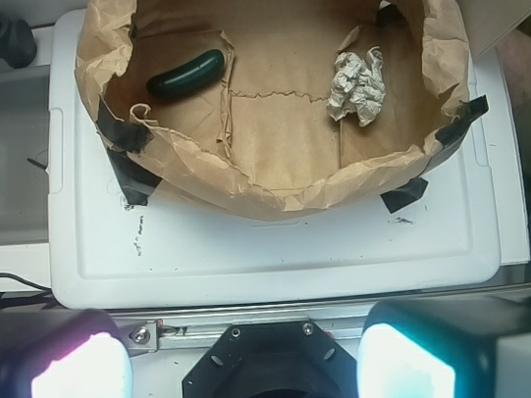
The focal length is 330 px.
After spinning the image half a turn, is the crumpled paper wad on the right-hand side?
No
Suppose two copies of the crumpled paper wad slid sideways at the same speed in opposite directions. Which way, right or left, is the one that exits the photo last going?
Left
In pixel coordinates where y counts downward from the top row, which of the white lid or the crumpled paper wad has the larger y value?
The white lid
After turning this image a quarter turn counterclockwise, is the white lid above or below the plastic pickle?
Above
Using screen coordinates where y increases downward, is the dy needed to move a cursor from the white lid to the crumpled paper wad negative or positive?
Negative
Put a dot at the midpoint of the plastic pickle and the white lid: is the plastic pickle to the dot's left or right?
Left
